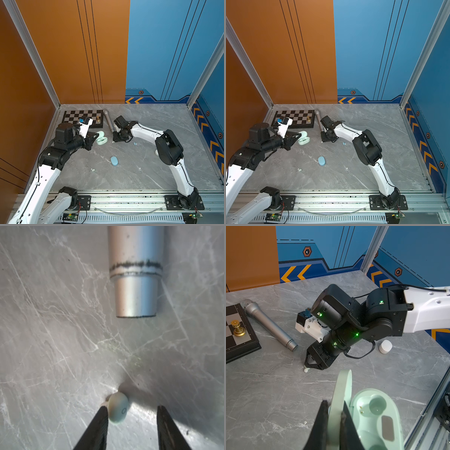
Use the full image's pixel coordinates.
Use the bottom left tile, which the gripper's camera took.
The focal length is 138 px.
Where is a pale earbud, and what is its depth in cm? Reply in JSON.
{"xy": [118, 410], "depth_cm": 10.0}
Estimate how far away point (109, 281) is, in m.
0.105
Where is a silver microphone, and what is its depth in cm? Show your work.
Position in the image: (136, 279)
Edge pixels: (109, 266), (162, 266)
Size in pixels = 162 - 109 = 53 px
Actual size: about 2.9 cm
Distance = focal length * actual size / size in pixels = 138 * 2.9 / 53 = 7.6 cm
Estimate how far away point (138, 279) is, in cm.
7.1
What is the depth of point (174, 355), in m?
0.095
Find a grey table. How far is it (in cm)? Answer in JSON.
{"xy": [25, 322], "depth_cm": 13.7}
